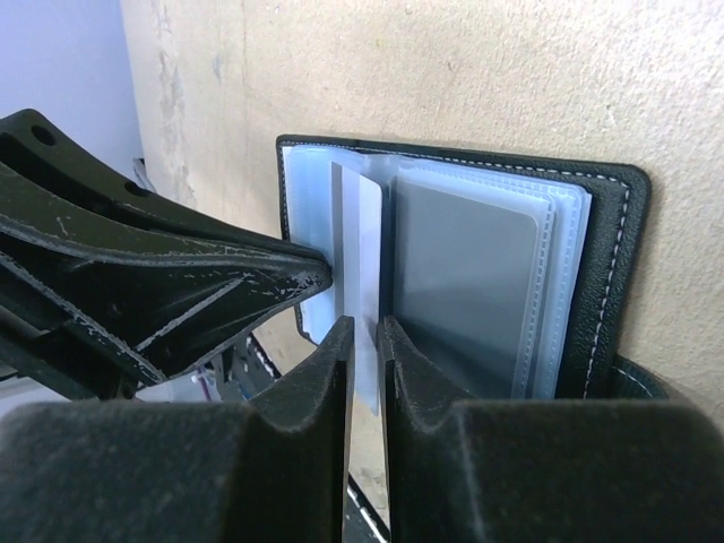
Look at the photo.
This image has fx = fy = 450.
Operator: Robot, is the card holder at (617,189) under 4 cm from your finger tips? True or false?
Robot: False
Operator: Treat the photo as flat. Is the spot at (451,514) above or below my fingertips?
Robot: Below
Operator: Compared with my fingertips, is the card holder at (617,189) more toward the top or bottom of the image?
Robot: Top
